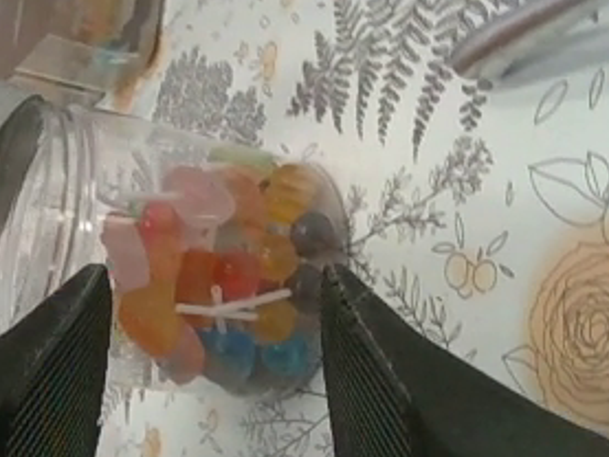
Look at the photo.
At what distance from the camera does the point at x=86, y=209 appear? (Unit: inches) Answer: The camera is 9.3 inches from the point at x=86, y=209.
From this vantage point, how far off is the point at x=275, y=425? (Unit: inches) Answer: Close to 11.6 inches.
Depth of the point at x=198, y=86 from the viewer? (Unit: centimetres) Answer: 40.3 centimetres from the camera.
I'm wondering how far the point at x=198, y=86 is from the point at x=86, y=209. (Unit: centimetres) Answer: It comes to 17.9 centimetres.
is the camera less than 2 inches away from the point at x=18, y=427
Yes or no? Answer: no
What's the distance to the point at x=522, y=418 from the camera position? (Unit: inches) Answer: About 3.4 inches from the camera.
